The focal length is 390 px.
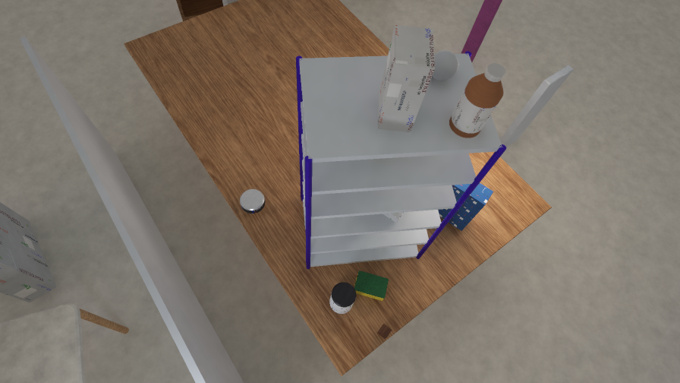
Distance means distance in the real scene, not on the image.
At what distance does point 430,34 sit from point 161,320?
1694mm

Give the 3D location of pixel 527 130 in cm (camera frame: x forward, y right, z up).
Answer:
(243.8, 116.6, 37.9)

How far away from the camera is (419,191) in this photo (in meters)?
1.004

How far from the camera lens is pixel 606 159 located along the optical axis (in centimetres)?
237.4

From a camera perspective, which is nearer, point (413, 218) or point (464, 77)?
point (464, 77)

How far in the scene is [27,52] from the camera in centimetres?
143.7

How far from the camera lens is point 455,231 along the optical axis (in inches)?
55.31

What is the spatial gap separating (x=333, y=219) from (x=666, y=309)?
193.5 cm

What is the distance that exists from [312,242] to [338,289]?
0.517 feet

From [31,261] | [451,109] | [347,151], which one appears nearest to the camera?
[347,151]

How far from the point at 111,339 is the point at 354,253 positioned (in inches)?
47.31

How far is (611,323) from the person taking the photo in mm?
1911

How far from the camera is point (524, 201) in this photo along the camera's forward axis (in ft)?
4.865

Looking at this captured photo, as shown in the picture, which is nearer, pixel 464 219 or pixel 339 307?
pixel 339 307

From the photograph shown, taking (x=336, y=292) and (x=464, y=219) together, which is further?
(x=464, y=219)

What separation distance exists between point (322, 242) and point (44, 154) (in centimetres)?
182.7

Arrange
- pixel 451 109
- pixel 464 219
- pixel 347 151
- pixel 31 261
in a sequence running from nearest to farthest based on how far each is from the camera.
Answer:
pixel 347 151 < pixel 451 109 < pixel 464 219 < pixel 31 261

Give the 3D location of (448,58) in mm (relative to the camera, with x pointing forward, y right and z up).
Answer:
(783, 216, 266)

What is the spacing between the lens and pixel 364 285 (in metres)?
1.249

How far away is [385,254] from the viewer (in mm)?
1331

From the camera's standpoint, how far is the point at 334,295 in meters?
1.157

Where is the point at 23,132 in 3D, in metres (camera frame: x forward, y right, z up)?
(2.171, -1.751, 0.325)

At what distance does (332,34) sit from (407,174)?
3.926 feet
